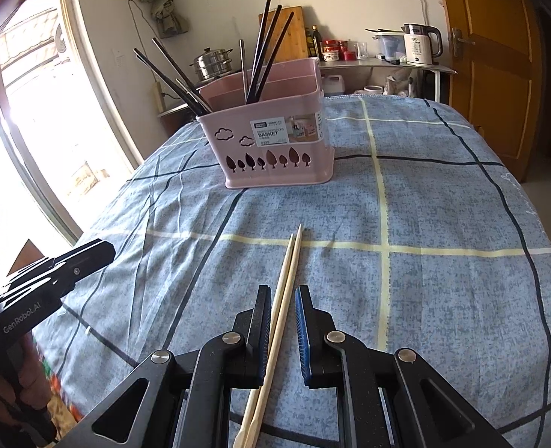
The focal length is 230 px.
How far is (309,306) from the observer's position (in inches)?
3.85

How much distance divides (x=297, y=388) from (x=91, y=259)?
0.570 feet

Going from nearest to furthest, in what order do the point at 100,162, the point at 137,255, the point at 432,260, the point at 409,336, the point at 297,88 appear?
1. the point at 409,336
2. the point at 432,260
3. the point at 297,88
4. the point at 137,255
5. the point at 100,162

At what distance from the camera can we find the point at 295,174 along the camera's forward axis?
0.28 metres

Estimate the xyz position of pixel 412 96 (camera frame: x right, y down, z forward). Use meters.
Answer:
(0.855, -0.823, 1.110)

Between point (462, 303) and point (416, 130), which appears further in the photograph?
point (416, 130)

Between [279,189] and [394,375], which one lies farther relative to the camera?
[279,189]

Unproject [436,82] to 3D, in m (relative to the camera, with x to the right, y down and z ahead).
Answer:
(0.812, -0.739, 0.800)

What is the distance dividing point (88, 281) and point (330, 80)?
5.111 feet

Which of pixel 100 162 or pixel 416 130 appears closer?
pixel 416 130

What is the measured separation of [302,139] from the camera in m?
0.24

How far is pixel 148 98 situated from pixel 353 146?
154.2 centimetres

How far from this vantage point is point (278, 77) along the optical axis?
0.27 metres

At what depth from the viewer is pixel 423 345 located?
116 mm

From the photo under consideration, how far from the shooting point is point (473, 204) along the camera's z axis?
179 mm

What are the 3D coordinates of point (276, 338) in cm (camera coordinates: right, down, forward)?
(0.1, 8.1, 15.0)

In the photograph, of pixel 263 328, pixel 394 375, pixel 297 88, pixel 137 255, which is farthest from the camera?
pixel 137 255

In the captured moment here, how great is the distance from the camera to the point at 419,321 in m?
0.13

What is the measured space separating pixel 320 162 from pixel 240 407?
0.833ft

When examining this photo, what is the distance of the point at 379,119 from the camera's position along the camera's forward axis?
371 millimetres

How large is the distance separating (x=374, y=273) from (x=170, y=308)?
0.18 metres

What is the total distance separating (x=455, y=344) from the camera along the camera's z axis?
0.11 m

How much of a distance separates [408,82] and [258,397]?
64.22 inches
